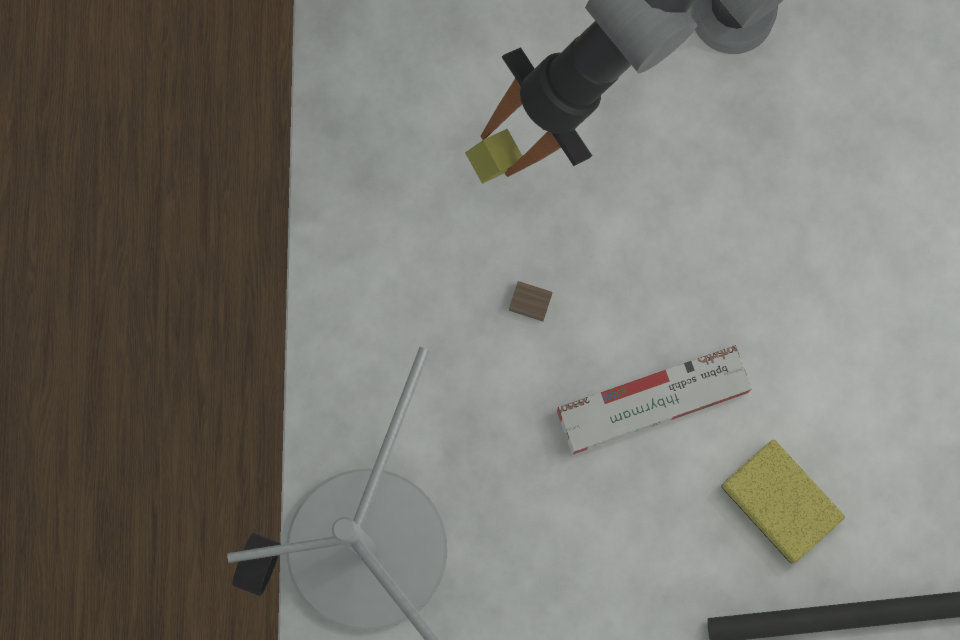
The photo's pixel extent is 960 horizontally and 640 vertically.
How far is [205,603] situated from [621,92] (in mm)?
1157

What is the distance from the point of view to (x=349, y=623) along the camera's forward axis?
2.097 m

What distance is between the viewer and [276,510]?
302.3 cm

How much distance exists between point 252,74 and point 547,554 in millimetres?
1231

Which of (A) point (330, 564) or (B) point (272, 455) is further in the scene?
(B) point (272, 455)

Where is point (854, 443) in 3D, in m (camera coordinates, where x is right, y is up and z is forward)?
(0.375, -0.124, 2.136)

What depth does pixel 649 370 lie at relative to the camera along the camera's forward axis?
214.9 centimetres

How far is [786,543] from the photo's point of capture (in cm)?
208.9

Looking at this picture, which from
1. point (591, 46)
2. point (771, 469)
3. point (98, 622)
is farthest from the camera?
point (98, 622)

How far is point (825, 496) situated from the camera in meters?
2.097

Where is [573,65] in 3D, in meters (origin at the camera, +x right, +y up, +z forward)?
(0.081, 0.221, 1.850)

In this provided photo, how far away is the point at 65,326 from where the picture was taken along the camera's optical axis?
10.058 feet

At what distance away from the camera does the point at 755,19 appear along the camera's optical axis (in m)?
2.097

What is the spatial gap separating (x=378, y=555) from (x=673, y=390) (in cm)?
33.4

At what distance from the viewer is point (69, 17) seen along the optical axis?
3.138m

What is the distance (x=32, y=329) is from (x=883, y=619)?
4.770ft

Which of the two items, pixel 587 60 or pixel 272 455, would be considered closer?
pixel 587 60

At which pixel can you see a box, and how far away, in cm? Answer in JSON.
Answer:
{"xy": [654, 399], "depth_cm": 210.9}

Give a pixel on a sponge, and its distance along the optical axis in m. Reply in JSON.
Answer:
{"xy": [783, 501], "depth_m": 2.096}
